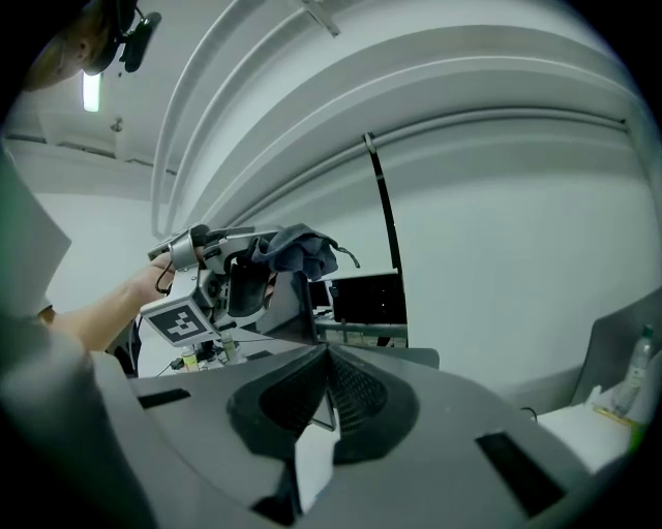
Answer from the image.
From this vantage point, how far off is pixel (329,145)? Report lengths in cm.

roughly 62.1 cm

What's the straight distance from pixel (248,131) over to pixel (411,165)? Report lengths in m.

roughly 0.837 m

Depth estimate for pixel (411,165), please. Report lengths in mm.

roughly 518 mm

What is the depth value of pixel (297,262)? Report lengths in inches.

roughly 7.1 in

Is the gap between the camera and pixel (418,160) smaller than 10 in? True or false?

false

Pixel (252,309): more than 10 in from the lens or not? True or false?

false

